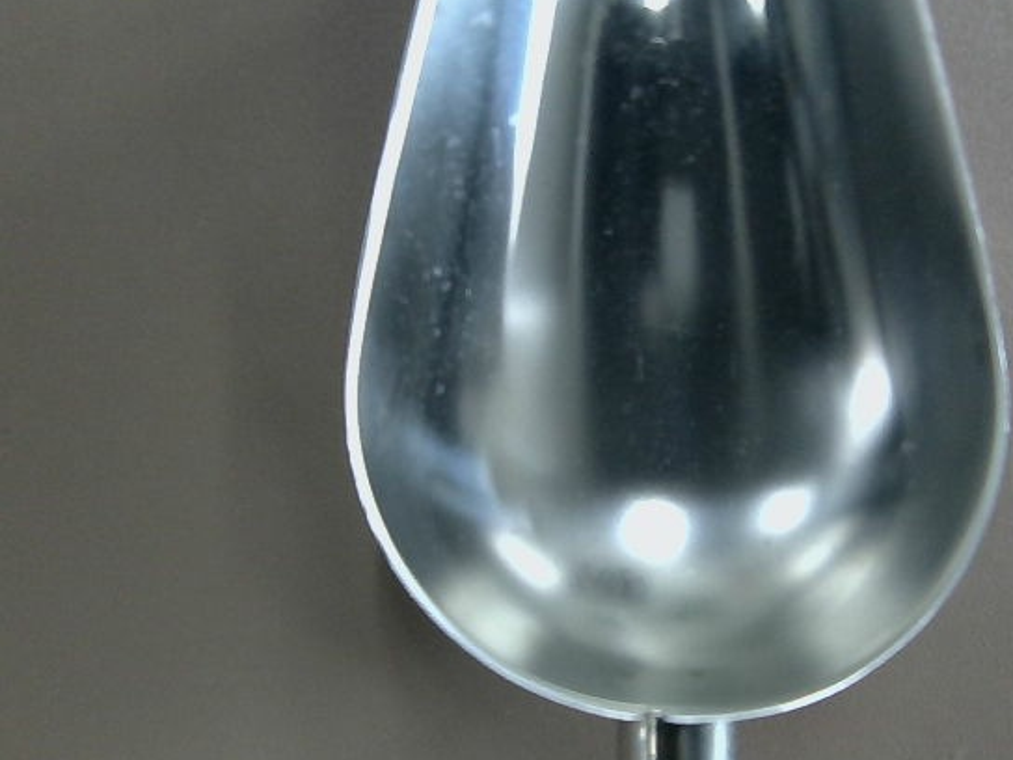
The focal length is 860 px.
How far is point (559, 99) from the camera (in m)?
0.149
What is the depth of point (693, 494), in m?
0.147
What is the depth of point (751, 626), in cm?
13.7
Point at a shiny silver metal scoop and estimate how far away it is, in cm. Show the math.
Position in the image: (676, 373)
Opposite edges: (349, 436), (1004, 436)
Size in pixels = 1004 - 349 = 655 px
True size ≈ 11.1 cm
Distance = focal length * true size / size in pixels = 860 * 11.1 / 655 = 14.6 cm
